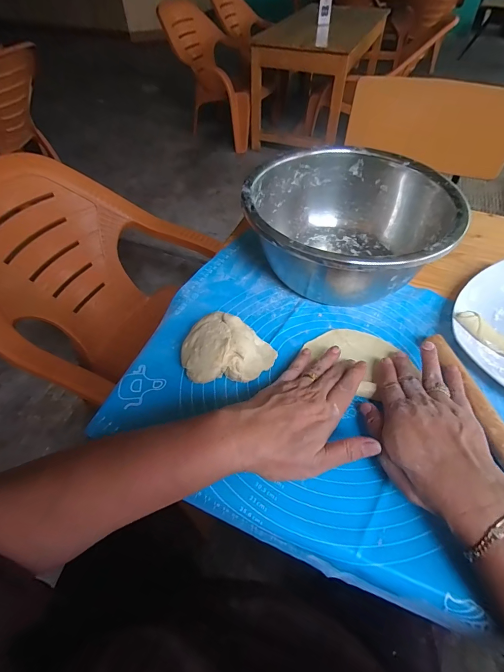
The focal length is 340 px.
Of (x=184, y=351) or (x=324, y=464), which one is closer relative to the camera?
(x=324, y=464)

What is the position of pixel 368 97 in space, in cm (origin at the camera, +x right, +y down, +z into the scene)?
(30.0, -61.1, 88.1)

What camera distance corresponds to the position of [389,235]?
1.553 ft

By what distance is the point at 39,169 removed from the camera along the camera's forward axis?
0.85m

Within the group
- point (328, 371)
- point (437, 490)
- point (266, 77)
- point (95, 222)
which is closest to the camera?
point (437, 490)

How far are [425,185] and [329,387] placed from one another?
0.28m

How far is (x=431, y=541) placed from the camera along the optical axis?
29.0 cm

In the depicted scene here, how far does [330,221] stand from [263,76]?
185.0 centimetres

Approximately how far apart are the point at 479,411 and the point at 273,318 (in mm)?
244

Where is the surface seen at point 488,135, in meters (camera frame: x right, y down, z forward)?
(0.584, -0.494, 0.846)

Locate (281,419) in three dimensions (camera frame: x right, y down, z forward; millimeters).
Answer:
(26, 73, 301)

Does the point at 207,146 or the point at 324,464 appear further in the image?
the point at 207,146

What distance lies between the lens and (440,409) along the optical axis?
302 millimetres

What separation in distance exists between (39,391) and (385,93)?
4.263 feet

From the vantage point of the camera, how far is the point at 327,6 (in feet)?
6.17

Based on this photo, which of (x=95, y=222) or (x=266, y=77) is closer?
(x=95, y=222)

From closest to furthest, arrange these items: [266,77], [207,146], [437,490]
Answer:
1. [437,490]
2. [266,77]
3. [207,146]

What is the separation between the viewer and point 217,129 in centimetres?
209.9

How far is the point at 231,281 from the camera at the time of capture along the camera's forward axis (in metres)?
0.49

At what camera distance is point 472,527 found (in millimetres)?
239

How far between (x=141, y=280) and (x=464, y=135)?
50.80 inches

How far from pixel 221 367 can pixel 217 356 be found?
1.4 centimetres

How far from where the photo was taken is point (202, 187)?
2.05 metres
